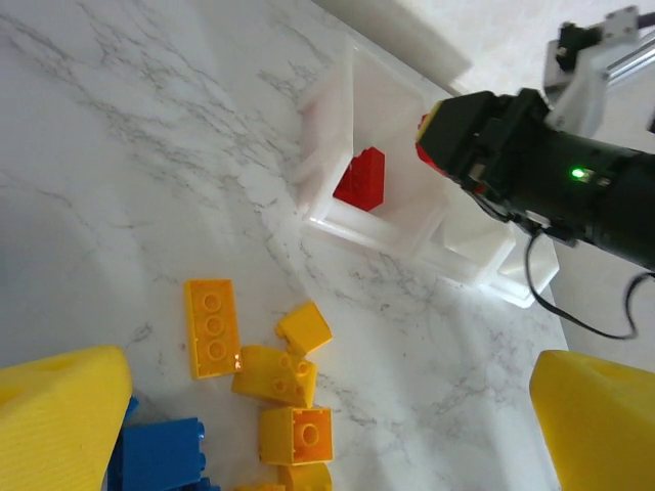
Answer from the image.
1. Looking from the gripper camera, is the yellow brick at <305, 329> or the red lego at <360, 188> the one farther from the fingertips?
the red lego
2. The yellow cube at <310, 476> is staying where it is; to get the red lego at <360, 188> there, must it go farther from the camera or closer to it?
closer
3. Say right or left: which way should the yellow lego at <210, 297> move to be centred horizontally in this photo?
right
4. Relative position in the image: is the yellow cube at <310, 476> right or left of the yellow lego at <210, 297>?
right
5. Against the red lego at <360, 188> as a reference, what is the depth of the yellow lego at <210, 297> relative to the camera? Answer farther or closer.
closer
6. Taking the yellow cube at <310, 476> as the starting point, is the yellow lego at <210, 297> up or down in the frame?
up
